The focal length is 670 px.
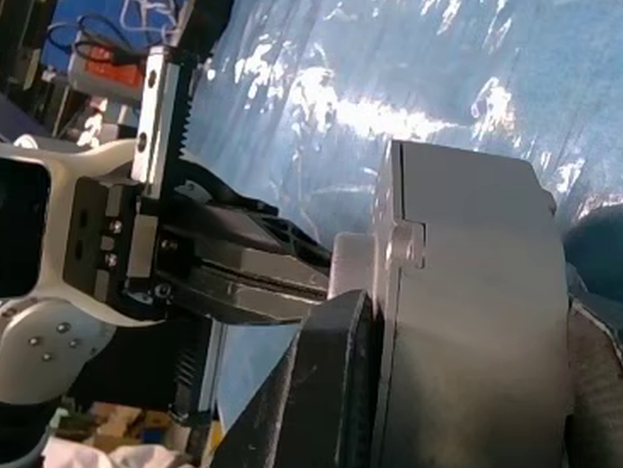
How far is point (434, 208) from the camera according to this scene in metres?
0.099

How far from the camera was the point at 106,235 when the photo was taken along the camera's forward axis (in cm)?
20.4

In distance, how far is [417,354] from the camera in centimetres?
8.3

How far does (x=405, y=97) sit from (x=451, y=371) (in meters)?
0.172

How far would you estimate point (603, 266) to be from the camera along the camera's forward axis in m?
0.127

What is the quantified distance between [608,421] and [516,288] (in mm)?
22

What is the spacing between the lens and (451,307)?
8.5 centimetres

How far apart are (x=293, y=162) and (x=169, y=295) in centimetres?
17.2

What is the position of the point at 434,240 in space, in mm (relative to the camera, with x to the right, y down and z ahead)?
(17, 1, 93)

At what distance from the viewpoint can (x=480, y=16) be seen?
0.202 metres

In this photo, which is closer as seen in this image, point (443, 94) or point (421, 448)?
point (421, 448)

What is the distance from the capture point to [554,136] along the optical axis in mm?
150

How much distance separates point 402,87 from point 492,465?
186 millimetres

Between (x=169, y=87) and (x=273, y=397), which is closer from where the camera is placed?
(x=273, y=397)

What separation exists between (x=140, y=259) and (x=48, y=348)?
0.125 m

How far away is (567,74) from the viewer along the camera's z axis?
15.2cm

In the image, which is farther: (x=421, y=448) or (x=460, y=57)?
(x=460, y=57)

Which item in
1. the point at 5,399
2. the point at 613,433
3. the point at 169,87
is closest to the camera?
the point at 613,433

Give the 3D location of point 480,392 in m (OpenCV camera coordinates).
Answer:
(0.021, 0.019, 0.081)

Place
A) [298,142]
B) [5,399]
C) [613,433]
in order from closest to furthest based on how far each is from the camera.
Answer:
[613,433]
[5,399]
[298,142]

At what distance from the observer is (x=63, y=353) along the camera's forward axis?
306mm

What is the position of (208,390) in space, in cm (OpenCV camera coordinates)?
(-5.6, 8.7, 37.8)

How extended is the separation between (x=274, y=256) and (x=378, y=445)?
0.087m
